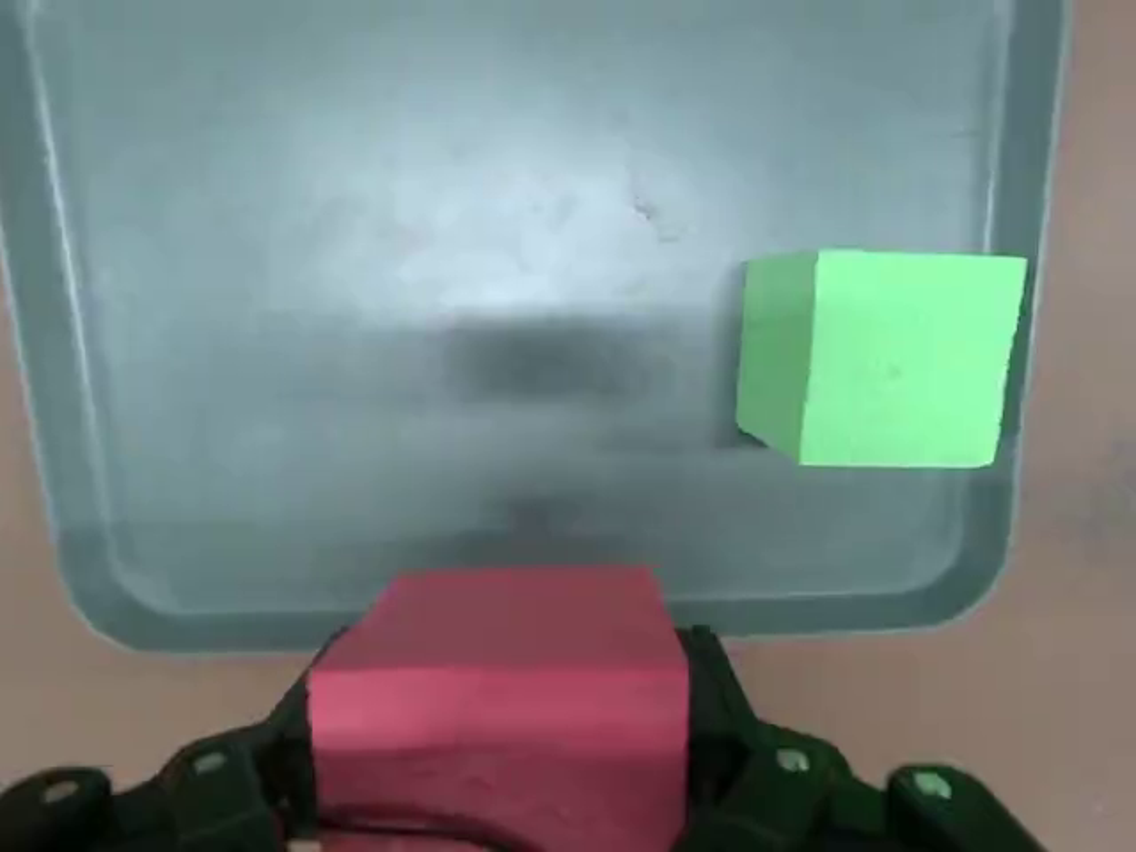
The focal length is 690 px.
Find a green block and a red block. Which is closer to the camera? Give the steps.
Green block: at (874, 350), depth: about 19.1 cm
Red block: at (510, 702), depth: about 10.4 cm
Compare the depths: 10.4 < 19.1
Answer: red block
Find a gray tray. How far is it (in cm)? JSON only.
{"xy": [373, 276], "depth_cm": 24.2}
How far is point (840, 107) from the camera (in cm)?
23.8
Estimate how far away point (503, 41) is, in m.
0.23
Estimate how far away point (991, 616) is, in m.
0.28
